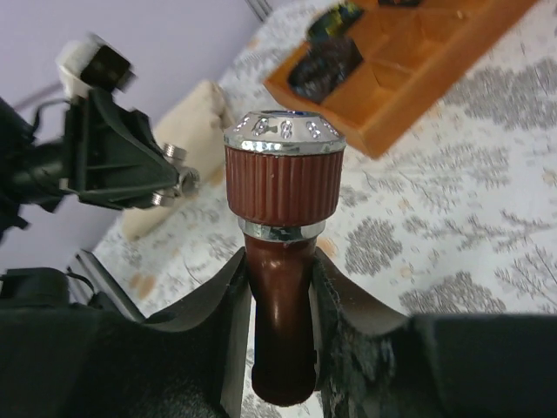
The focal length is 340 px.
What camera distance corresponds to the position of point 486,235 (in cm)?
27.3

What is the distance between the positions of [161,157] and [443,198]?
251 millimetres

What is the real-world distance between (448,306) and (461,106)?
21.4 cm

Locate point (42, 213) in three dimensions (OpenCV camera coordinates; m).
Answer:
(-0.473, 0.002, 0.666)

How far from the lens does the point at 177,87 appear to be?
2.564 ft

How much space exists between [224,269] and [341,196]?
28.6 cm

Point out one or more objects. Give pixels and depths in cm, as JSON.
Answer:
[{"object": "red-brown faucet", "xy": [283, 187], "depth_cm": 9.9}]

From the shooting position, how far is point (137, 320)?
0.47m

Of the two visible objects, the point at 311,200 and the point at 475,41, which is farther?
the point at 475,41

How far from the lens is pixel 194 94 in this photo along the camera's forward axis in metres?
0.65

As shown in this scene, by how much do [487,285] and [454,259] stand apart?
31 millimetres

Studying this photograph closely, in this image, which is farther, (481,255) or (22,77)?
(22,77)

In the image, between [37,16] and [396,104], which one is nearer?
[396,104]

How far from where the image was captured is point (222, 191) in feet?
1.74

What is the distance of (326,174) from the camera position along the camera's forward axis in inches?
4.03

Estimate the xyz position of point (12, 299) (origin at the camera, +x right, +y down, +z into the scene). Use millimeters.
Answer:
(-307, 98, 385)

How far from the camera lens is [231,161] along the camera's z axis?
104mm

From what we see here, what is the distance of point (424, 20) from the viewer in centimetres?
40.7
